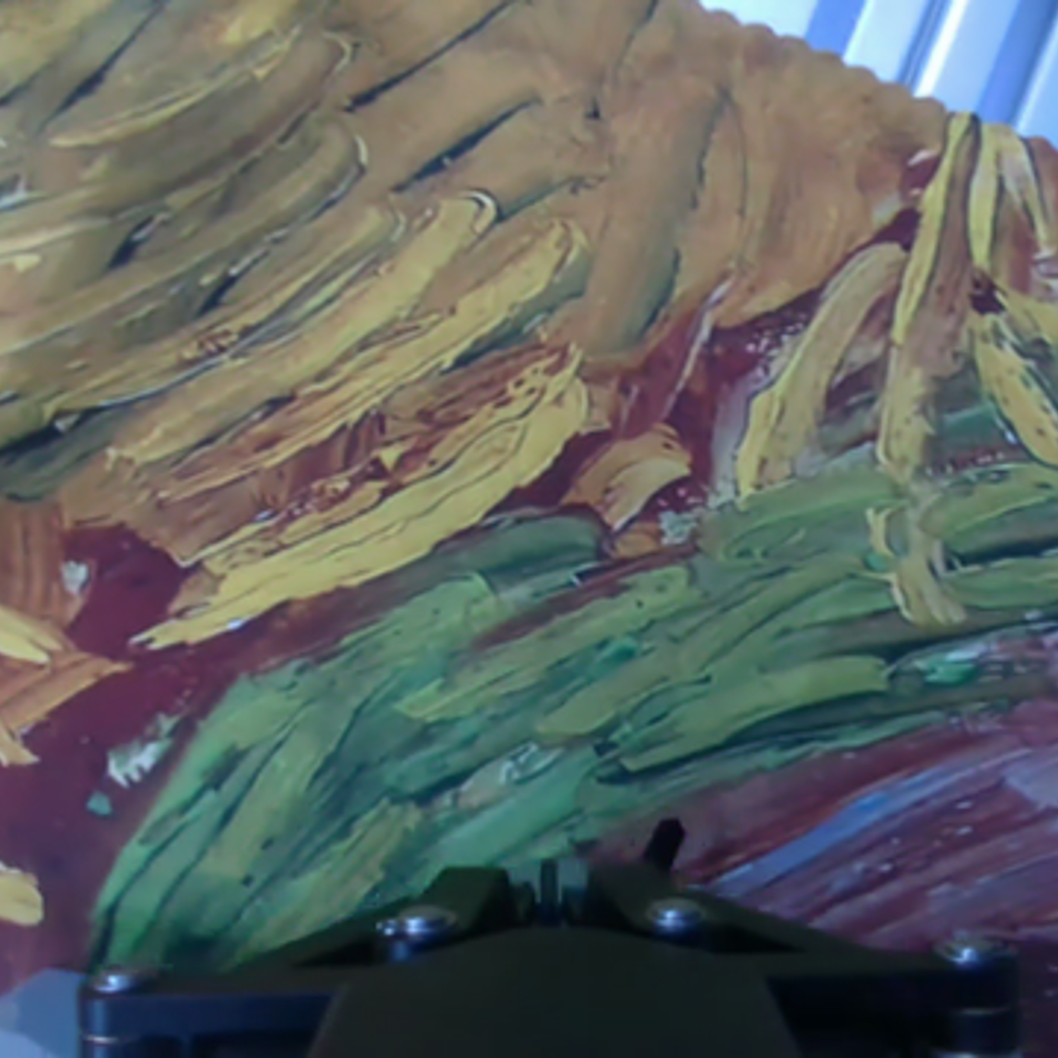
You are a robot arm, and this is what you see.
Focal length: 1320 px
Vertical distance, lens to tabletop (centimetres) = 27.7
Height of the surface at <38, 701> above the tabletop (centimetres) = 0.0
